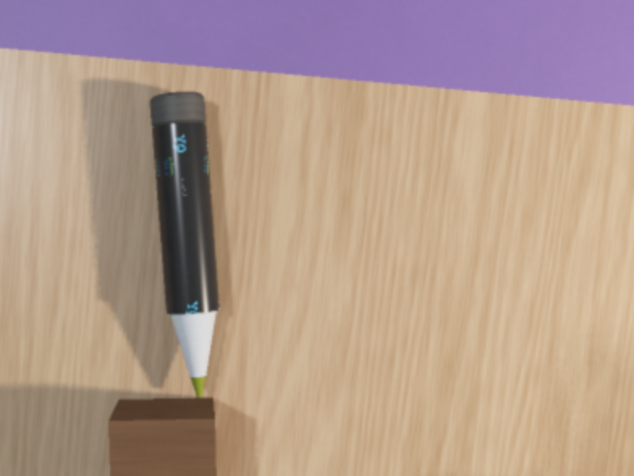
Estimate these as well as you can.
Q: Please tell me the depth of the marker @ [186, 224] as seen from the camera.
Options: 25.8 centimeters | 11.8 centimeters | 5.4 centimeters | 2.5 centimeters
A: 25.8 centimeters
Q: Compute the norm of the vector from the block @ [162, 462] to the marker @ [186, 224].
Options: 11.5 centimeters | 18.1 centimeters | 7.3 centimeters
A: 7.3 centimeters
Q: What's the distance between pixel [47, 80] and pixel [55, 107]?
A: 0.9 centimeters
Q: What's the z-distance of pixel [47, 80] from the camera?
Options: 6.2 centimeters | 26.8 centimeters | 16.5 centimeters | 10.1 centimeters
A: 26.8 centimeters
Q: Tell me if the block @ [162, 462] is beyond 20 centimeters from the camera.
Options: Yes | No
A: Yes
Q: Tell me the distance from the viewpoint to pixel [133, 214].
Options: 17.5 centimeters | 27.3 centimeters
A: 27.3 centimeters
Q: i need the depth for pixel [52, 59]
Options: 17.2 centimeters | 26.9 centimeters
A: 26.9 centimeters
